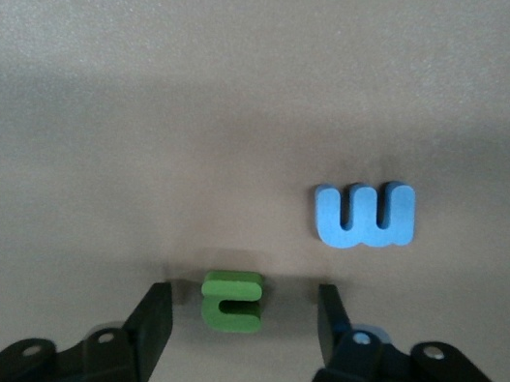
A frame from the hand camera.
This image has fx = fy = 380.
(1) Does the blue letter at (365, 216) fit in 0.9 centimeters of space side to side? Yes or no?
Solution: No
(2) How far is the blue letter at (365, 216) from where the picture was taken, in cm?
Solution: Approx. 14.0 centimeters
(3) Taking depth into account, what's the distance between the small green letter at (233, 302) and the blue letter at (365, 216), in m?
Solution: Approx. 0.065 meters
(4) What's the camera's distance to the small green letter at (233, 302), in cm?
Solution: Approx. 15.5 centimeters
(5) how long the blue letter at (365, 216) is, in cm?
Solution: Approx. 3.7 centimeters
